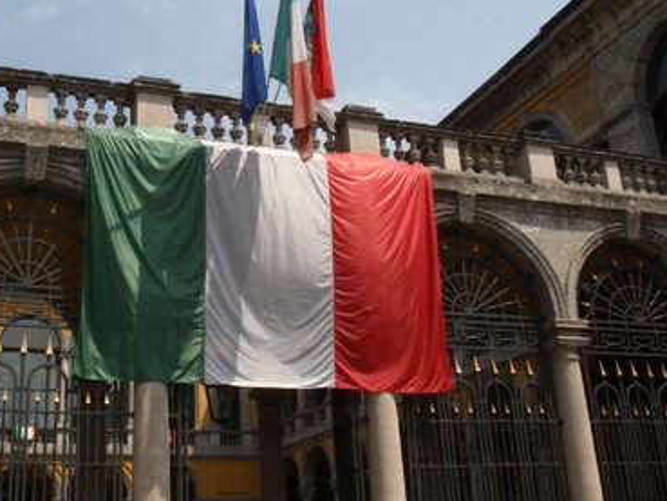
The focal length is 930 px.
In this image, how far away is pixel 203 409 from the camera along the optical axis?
96.6 feet

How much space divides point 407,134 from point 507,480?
495cm

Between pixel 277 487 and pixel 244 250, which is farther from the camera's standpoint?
pixel 277 487

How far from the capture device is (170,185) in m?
10.9

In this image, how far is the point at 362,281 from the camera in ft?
37.4

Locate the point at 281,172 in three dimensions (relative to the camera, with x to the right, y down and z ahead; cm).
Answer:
(-64, -95, 1146)

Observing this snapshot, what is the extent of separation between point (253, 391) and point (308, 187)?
4.60 metres

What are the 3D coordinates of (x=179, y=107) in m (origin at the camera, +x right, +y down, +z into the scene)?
(-1.95, -1.82, 11.96)

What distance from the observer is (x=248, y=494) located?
2831 cm

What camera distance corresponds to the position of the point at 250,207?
36.7ft

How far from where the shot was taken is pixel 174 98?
38.9ft

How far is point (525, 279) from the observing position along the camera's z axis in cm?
1307

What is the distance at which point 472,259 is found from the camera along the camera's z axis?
13.0 m

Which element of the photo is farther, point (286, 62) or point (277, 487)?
point (277, 487)

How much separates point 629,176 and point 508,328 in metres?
3.74

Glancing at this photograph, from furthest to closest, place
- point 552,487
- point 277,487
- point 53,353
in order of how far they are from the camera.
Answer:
point 277,487, point 552,487, point 53,353

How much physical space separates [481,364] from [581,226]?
8.20 ft

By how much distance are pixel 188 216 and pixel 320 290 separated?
179 cm

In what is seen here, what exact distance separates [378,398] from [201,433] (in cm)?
1827

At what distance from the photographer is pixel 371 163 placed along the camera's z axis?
12.0 meters

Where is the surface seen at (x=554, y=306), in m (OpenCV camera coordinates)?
(3.06, 0.78, 12.68)

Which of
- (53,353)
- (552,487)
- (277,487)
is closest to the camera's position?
(53,353)
